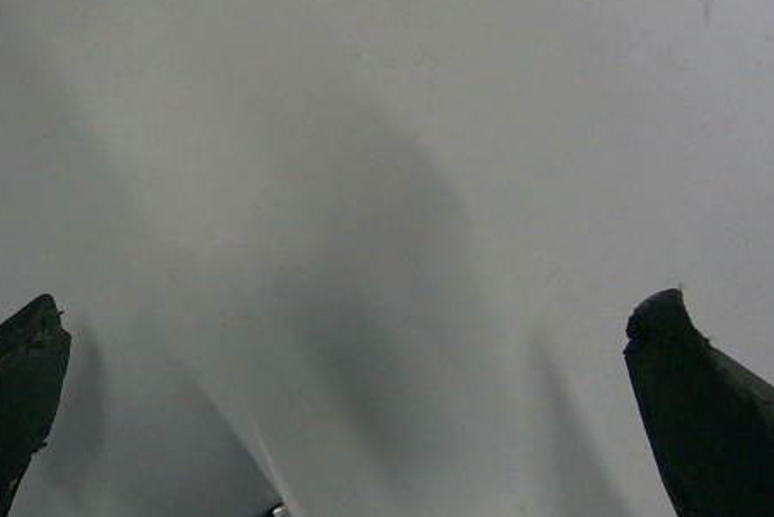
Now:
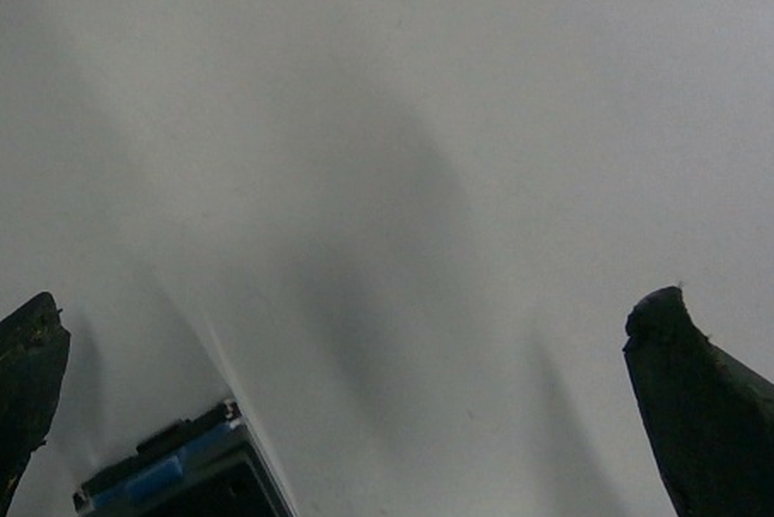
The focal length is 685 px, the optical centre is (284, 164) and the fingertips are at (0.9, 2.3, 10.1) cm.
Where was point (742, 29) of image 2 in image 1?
[769, 94]
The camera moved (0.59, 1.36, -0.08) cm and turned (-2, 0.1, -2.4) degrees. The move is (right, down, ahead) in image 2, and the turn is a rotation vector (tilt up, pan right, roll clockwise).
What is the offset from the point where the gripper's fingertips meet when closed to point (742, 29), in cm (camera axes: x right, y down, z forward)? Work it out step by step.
In image 1: (769, 94)
Lens distortion: small
With the camera's turn undone = (769, 94) rotated by (2, -0.1, 2.4) degrees = (772, 90)
Parallax in y = 90 - 29 = 61 px
Pixels from centre = 90 - 164 = -74 px
Depth = (focal length · move down - pixels from centre · move ahead) / parallax = (685 · 1.36 - (-74) · (-0.08)) / 61 = (931.6 - 5.92) / 61 = 925.68 / 61 = 15.2 cm
Right of the camera = (x - centre x) · depth / focal length = (742 - 284) · 15.2 / 685 = 10.2 cm
Down from the camera = (y - centre y) · depth / focal length = (29 - 164) · 15.2 / 685 = -3.0 cm
Offset = (right, down, depth) - fingertips = (10.2, -3.0, 15.2) - (0.9, 2.3, 10.1) = (9.3, -5.3, 5.1) cm
Would the fingertips close on that exact spot? no
